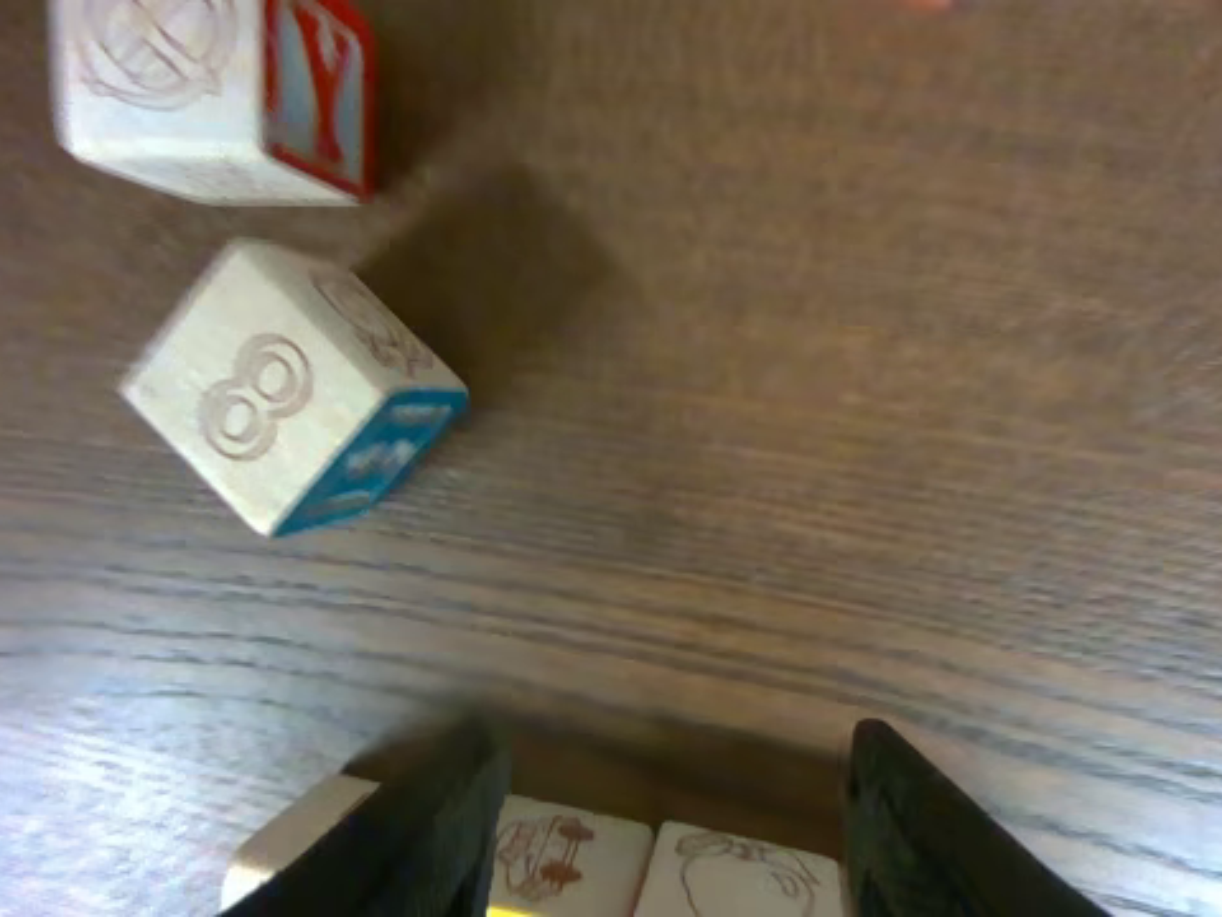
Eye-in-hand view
The breadth of the block at pixel 286,383 is about 4 centimeters.
